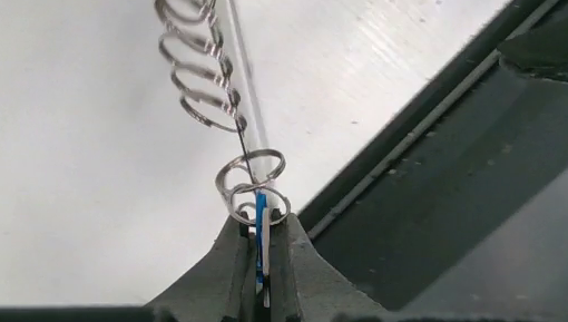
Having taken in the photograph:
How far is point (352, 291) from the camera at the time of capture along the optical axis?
84 mm

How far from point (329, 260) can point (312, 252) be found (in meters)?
0.362

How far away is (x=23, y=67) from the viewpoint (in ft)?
1.120

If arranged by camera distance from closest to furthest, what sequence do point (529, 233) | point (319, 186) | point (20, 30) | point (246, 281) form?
1. point (246, 281)
2. point (20, 30)
3. point (319, 186)
4. point (529, 233)

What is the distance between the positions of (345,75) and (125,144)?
18.1 cm

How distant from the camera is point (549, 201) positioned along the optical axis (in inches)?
18.16

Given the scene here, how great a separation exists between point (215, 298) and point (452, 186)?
0.395 m

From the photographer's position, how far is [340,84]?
38.0 centimetres

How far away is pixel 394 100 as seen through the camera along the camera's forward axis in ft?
1.286

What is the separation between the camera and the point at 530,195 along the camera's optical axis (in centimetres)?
45.4

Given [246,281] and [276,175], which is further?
[276,175]

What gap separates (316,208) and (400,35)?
0.163 meters

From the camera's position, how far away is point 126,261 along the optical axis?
0.427m

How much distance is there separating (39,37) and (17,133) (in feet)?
0.257

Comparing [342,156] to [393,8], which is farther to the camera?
[342,156]

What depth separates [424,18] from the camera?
1.196ft

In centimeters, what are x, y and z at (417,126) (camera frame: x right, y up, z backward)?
(11.2, 2.9, -41.0)

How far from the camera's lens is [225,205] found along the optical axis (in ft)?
1.353

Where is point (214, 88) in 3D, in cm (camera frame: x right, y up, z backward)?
(-5.3, 5.5, -36.6)

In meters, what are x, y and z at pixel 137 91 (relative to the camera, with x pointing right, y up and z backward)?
(-0.110, 0.052, -0.361)

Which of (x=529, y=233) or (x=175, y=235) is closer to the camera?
(x=175, y=235)

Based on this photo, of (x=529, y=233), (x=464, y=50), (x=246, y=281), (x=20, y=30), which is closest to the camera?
(x=246, y=281)

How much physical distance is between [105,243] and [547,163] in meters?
0.401
